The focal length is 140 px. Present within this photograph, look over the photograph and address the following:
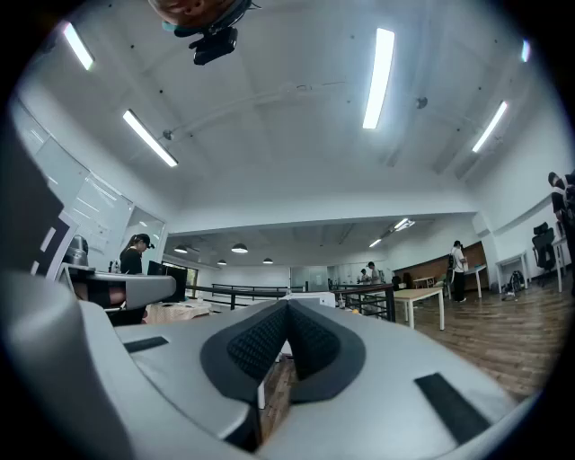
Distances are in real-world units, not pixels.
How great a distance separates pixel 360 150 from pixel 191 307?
3.823 metres

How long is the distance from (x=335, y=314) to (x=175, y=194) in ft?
13.351

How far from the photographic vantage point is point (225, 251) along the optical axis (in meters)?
5.445

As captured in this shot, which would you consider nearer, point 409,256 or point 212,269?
point 409,256

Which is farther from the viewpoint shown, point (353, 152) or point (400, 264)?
point (400, 264)

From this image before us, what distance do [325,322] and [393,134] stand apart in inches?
126.97

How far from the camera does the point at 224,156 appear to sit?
8.265 ft

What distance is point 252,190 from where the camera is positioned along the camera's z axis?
267.2cm

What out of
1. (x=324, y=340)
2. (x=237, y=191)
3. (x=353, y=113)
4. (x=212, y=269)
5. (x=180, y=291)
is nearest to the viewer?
(x=324, y=340)

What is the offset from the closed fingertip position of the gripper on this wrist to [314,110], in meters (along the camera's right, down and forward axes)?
(0.440, -1.951, 1.633)

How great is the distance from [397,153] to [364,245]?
390.3 centimetres

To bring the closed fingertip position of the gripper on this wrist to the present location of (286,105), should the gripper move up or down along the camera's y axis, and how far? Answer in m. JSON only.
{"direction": "up", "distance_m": 1.986}

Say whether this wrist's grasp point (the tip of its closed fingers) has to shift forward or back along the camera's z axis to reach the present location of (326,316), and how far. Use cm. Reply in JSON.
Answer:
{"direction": "back", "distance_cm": 3.5}

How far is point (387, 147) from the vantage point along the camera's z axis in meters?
2.131

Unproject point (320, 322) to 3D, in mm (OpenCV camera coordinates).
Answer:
(19, 54, 68)

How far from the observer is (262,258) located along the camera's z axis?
18.128ft

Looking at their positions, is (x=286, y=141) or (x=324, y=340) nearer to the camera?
(x=324, y=340)

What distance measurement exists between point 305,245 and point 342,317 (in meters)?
5.507

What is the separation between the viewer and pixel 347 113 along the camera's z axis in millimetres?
1705

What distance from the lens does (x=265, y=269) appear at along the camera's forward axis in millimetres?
5405

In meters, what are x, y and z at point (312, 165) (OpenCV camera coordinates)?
(0.525, -1.325, 2.638)

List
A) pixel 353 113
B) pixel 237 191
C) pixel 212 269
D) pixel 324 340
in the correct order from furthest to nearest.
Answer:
pixel 212 269, pixel 237 191, pixel 353 113, pixel 324 340

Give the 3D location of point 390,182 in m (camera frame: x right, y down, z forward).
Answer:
(2.100, -0.949, 2.282)

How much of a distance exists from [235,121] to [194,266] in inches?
224.44

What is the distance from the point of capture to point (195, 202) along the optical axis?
288.0 cm

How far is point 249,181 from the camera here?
9.048ft

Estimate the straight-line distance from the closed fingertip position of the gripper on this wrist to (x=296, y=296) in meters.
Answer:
1.288
